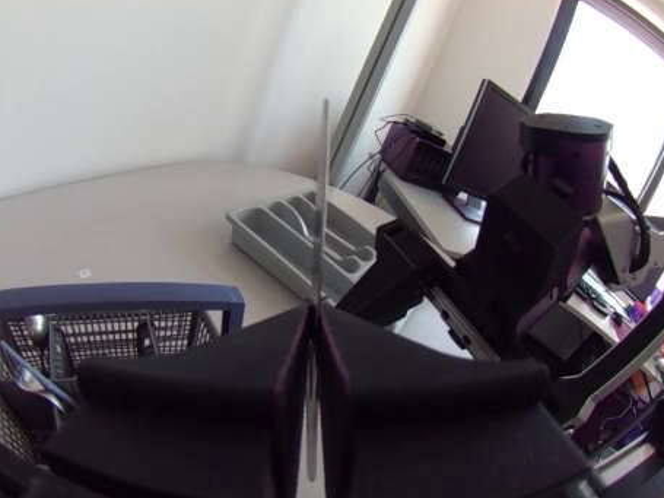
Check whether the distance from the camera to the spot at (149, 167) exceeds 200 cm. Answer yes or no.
No
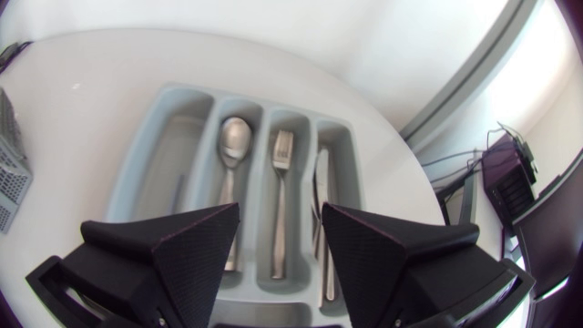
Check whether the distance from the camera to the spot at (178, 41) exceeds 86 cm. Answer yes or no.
No
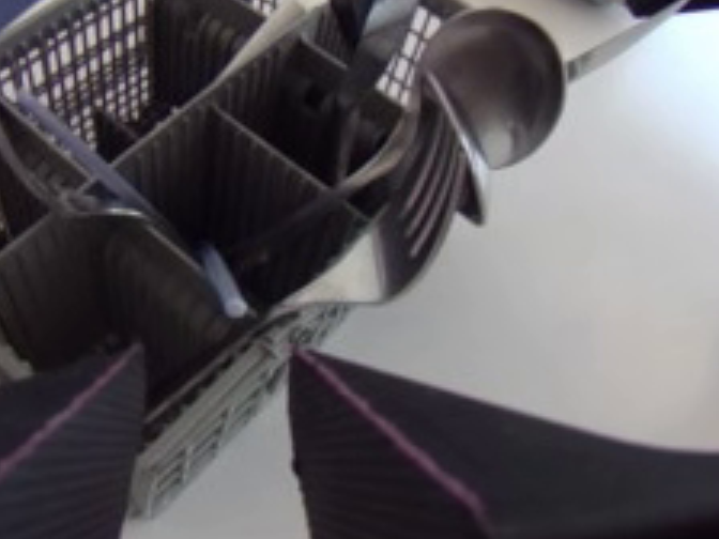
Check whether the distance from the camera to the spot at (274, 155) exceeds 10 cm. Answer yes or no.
Yes
